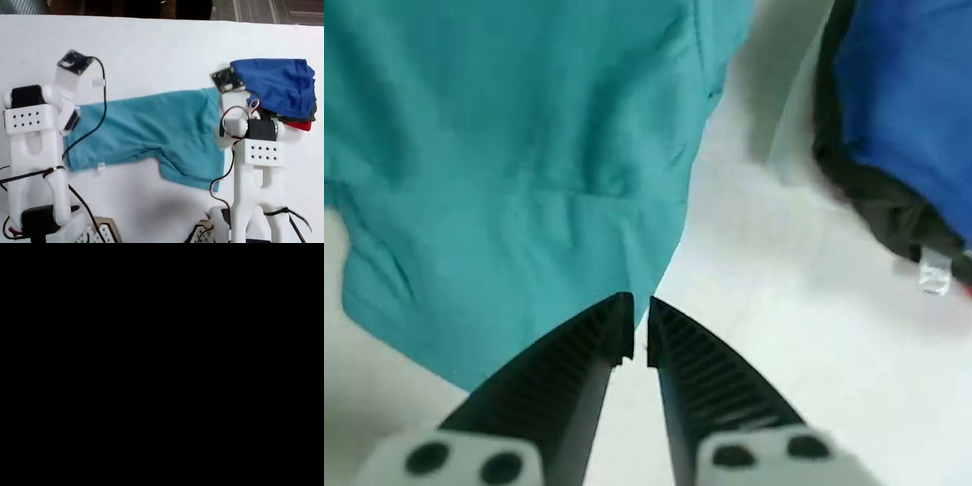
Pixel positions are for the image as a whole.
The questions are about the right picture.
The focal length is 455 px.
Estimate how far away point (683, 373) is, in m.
0.100
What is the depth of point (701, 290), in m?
0.228
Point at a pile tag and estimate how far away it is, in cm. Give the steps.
Location: (933, 274)
Edge pixels: (919, 270), (951, 270)
Size in pixels = 951 - 919 = 32 px
Actual size: about 1.4 cm
Depth = focal length * actual size / size in pixels = 455 * 1.4 / 32 = 19.9 cm
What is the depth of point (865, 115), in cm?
14.3
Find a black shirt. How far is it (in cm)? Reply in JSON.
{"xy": [886, 208], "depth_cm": 16.7}
